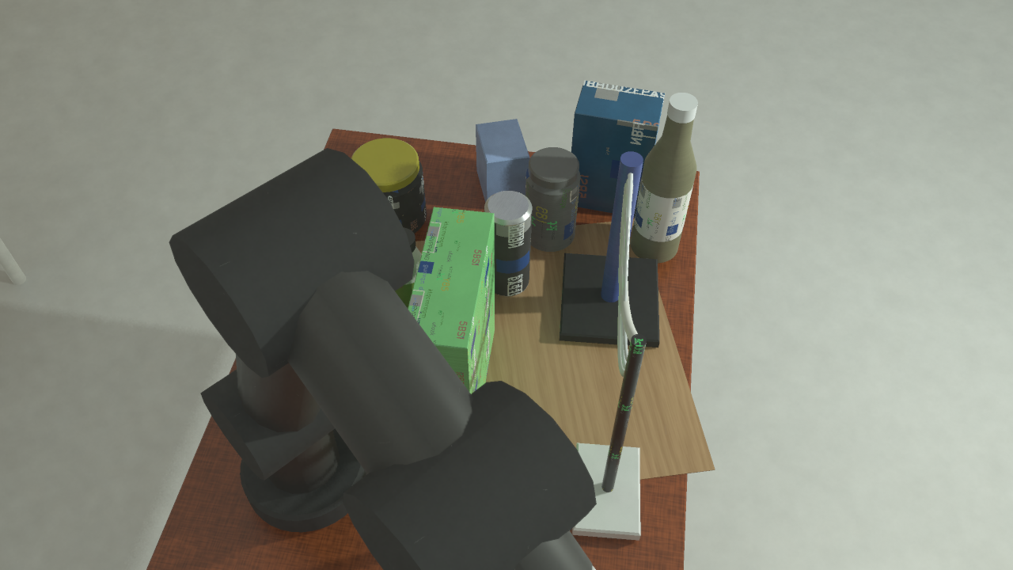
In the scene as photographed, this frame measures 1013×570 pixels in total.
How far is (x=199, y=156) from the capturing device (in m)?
2.206

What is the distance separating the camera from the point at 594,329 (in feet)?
3.382

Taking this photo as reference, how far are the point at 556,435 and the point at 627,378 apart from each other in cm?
27.0

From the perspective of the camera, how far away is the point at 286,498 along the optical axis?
34.53 inches

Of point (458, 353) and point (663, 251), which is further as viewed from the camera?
point (663, 251)

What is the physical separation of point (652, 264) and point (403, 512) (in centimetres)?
69.7

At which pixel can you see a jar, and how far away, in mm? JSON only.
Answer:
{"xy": [552, 197], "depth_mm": 1040}

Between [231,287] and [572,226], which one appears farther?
[572,226]

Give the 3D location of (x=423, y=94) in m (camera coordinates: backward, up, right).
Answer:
(-2.358, 0.501, -0.218)

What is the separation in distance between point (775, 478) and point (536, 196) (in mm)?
910

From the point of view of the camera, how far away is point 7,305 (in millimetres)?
1917

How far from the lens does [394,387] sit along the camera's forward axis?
18.88 inches

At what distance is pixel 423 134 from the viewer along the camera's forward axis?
226.2 centimetres

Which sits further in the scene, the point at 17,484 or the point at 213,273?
the point at 17,484

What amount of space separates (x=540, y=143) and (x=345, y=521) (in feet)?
4.880

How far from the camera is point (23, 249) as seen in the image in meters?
2.014

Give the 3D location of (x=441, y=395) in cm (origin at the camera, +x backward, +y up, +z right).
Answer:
(-48.7, -6.0, -3.5)

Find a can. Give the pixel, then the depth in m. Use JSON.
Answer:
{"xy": [510, 241], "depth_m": 0.996}

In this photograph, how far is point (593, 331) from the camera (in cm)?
102.9
